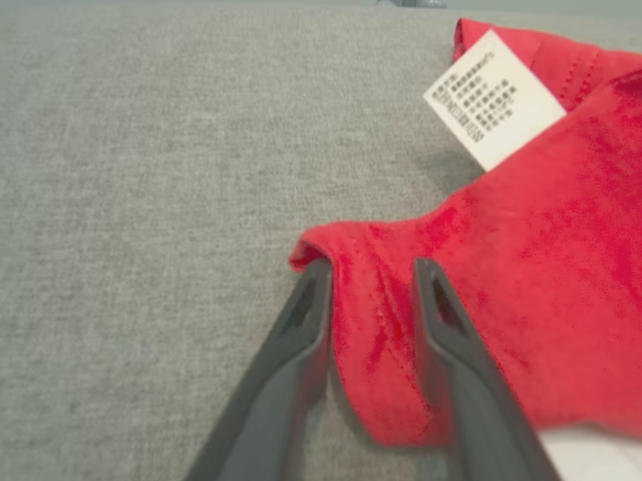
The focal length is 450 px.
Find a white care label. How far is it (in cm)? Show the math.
Position in the image: (492, 101)
Edges: (457, 61), (527, 142)
Span in pixels = √((527 - 457)² + (142 - 61)²) = 107 px
True span ≈ 3.1 cm
Depth = focal length · true span / span in pixels = 450 · 3.1 / 107 = 13.0 cm
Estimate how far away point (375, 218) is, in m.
0.132
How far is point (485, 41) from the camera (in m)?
0.125
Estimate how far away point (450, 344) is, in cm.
7.9
